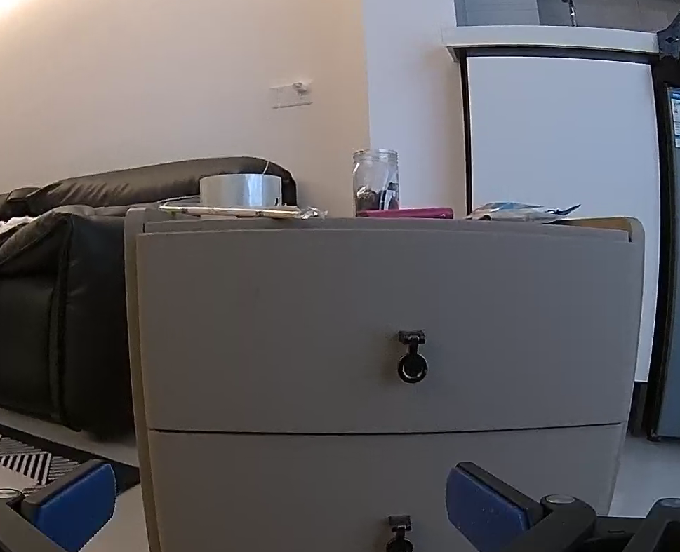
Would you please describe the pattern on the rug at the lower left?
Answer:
The rug has a black and white pattern of angled stripes.
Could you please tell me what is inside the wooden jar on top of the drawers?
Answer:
The jar is clear, not wooden, and holds some dark items.
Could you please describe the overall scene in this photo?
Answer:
A grey set of drawers with dark ring-shaped pulls stands in the middle of an indoor room, with a roll of tape, a clear jar and a few other small items on top. A black sofa is on the left, and a white panel with a counter above it is on the right. Two blue-padded gripper fingers are visible along the bottom edge.
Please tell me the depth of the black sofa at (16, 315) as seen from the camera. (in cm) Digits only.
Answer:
99.0
